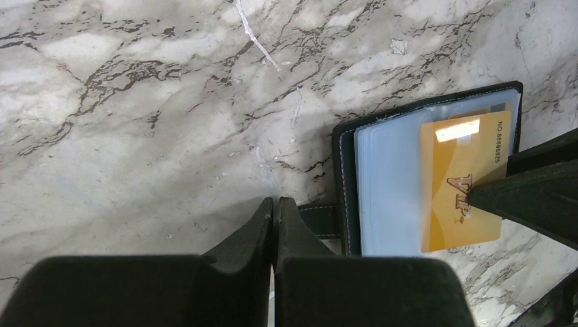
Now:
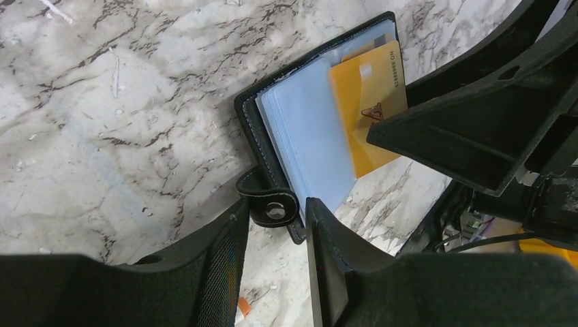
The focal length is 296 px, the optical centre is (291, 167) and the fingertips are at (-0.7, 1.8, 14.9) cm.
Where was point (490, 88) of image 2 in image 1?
out of view
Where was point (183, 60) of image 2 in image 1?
[349, 101]
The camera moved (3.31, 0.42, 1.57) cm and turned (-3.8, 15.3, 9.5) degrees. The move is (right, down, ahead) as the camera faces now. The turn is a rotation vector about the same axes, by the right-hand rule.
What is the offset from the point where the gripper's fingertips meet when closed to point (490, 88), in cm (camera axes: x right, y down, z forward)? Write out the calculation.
In image 1: out of view, so can't triangulate
Depth by eye ≈ 14.5 cm
Right of the camera = (x − centre x) × depth / focal length = (490 − 291) × 14.5 / 296 = 9.7 cm
Down from the camera = (y − centre y) × depth / focal length = (88 − 167) × 14.5 / 296 = -3.9 cm
From the fingertips = (right, down, depth) − fingertips = (9.7, -3.9, 14.5) − (-0.7, 1.8, 14.9) = (10.4, -5.7, -0.4) cm
Between the fingers? no
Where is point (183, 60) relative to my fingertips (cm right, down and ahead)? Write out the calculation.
In image 1: (349, 101)
Lens distortion: small
Corrected for the turn = (349, 101) rotated by (3.8, -15.3, -9.5) degrees = (256, 79)
Shift in x = 256 − 183 = 73 px
Pixels from centre = 256 − 291 = -35 px
Depth = (focal length × move right − pixels from centre × move ahead) / shift = (296 × 3.31 − (-35) × 1.57) / 73 = (979.76 − (-54.95)) / 73 = 1034.71 / 73 = 14.2 cm
Right of the camera = (x − centre x) × depth / focal length = (183 − 291) × 14.2 / 296 = -5.2 cm
Down from the camera = (y − centre y) × depth / focal length = (60 − 167) × 14.2 / 296 = -5.1 cm
From the fingertips = (right, down, depth) − fingertips = (-5.2, -5.1, 14.2) − (-0.7, 1.8, 14.9) = (-4.5, -6.9, -0.7) cm
Between the fingers? no
